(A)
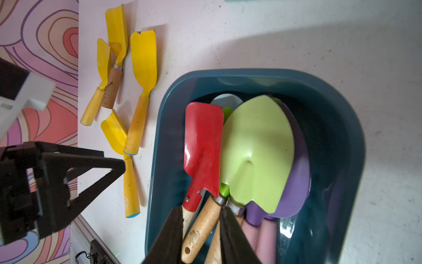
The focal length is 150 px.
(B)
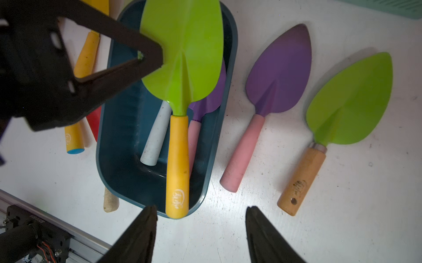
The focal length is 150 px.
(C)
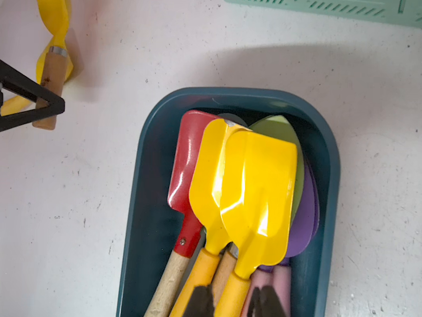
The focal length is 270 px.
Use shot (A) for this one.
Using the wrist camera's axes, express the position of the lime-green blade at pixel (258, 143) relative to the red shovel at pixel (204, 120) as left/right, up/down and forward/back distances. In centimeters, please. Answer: right 4.8, down 2.1 and back 2.8
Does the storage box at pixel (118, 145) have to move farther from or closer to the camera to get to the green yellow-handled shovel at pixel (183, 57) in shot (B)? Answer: closer
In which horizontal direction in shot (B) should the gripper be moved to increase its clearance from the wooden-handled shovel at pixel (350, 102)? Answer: left
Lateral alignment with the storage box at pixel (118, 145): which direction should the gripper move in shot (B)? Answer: left
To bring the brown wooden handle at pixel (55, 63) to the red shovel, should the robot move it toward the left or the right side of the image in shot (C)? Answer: right
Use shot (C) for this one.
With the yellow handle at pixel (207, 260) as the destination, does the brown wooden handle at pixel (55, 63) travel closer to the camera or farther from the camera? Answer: closer
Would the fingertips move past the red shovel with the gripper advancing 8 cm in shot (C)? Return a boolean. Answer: False
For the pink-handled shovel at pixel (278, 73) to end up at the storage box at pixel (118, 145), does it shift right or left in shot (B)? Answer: left
